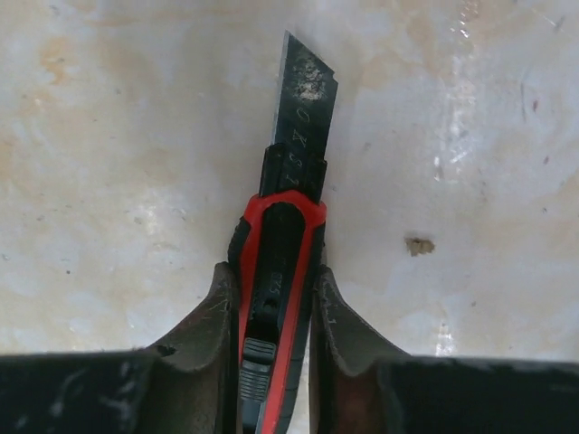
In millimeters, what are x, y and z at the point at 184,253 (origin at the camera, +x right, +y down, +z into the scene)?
(-42, 15, 157)

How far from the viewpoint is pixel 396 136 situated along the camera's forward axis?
0.13m

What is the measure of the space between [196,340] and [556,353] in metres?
0.15

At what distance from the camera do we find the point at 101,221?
156mm

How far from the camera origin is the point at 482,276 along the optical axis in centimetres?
14.6

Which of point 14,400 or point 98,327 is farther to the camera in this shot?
point 98,327

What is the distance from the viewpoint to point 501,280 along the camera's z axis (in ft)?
0.48

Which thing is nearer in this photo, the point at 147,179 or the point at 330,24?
the point at 330,24

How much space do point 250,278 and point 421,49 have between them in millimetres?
92

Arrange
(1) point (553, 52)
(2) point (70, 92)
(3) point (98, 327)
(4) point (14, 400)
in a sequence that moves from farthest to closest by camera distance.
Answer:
(3) point (98, 327) > (2) point (70, 92) > (1) point (553, 52) > (4) point (14, 400)

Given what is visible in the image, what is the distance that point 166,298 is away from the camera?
166 millimetres

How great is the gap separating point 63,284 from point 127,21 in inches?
4.42

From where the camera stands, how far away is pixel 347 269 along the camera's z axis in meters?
0.15

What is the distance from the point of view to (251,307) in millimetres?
139

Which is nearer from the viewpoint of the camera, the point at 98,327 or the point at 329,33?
the point at 329,33

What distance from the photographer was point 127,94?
5.34 inches

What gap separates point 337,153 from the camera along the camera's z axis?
135 millimetres

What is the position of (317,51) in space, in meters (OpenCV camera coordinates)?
(0.009, -0.052, 0.123)

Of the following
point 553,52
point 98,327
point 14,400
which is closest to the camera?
point 14,400

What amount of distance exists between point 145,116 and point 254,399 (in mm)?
113

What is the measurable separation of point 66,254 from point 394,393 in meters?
0.17

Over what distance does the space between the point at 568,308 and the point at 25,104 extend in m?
0.22

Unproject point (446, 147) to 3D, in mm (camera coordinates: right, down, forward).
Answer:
(52, -23, 130)
